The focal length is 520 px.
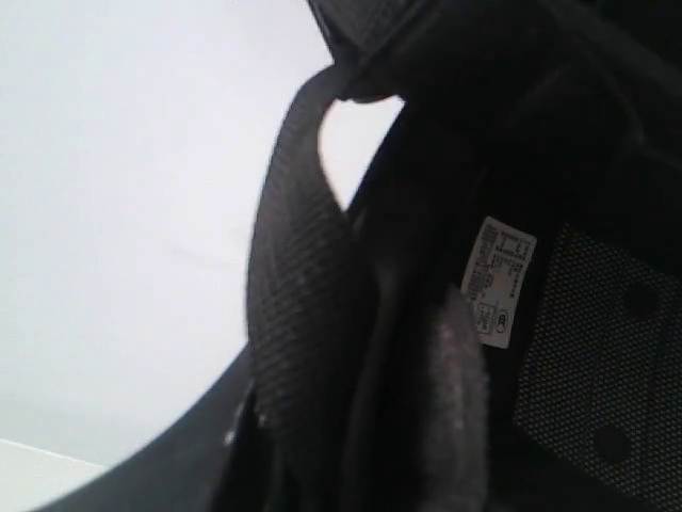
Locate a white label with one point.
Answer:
(498, 282)

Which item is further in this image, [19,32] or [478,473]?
[19,32]

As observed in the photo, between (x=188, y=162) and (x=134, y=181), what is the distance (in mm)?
101

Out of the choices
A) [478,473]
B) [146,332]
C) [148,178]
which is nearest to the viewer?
[478,473]

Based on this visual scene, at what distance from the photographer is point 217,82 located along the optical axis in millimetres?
525

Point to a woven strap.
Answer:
(293,321)

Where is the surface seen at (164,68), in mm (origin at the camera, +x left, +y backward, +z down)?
(178, -538, -168)

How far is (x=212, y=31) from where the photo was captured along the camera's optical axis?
1.609 ft

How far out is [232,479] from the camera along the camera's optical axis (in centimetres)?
6.4

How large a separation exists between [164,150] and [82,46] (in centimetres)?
13.4

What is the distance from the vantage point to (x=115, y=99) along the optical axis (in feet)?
1.935

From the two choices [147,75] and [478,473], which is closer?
[478,473]

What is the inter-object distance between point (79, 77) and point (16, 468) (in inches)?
46.97

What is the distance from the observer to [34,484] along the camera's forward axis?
1.302 meters

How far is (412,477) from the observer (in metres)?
0.066

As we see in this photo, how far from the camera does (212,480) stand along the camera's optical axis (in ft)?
0.200

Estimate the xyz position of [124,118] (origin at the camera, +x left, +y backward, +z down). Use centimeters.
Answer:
(24.8, -60.7, -13.2)

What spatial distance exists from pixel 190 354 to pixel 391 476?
88.8cm

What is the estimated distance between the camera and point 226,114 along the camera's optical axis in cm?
54.8
